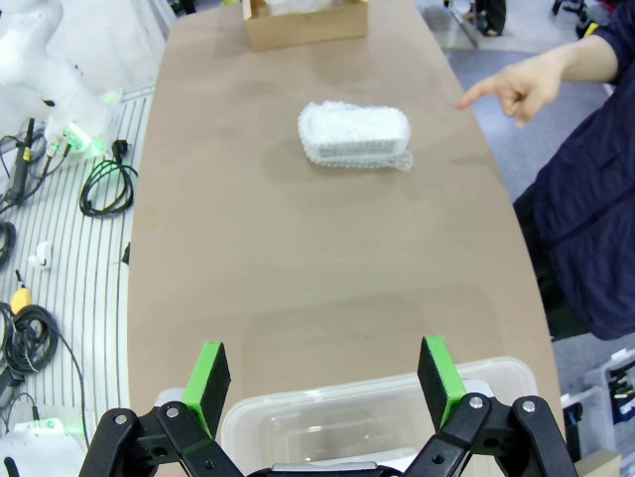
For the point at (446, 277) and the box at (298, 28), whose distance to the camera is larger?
the box at (298, 28)

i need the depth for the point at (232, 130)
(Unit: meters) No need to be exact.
0.59 m

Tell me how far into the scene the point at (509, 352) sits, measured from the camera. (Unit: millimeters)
424 mm

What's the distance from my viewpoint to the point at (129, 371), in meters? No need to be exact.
0.45 m

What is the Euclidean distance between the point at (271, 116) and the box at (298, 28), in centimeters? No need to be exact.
21 cm

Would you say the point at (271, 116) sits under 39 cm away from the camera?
no

